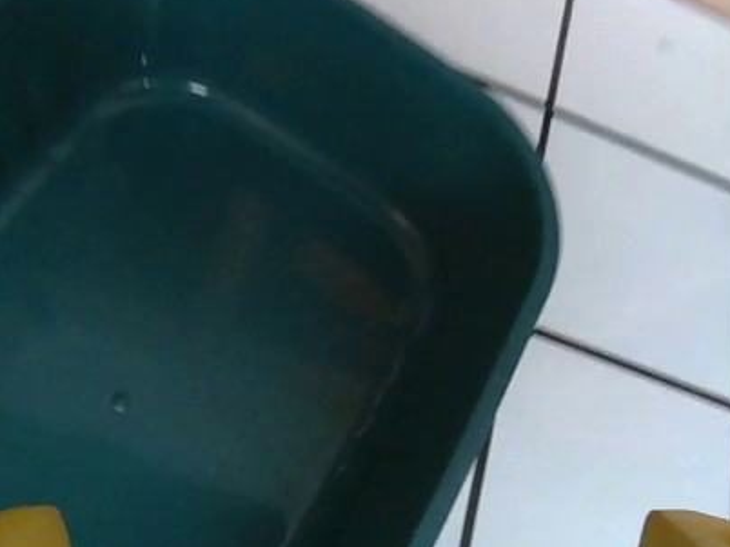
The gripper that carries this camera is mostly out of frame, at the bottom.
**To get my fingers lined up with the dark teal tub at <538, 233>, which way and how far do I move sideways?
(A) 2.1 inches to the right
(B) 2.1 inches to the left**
A

